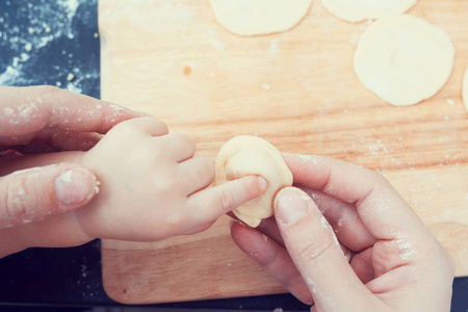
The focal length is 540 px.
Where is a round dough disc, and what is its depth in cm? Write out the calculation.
Location: (404, 59)
Endpoints: (355, 59), (452, 59)
Apparent span = 452 - 355 = 97 px
Real span ≈ 6.3 cm
Distance = focal length · real span / apparent span = 540 · 6.3 / 97 = 35.1 cm
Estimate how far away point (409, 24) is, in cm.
35.4
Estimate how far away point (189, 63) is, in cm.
34.8
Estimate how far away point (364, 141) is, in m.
0.343
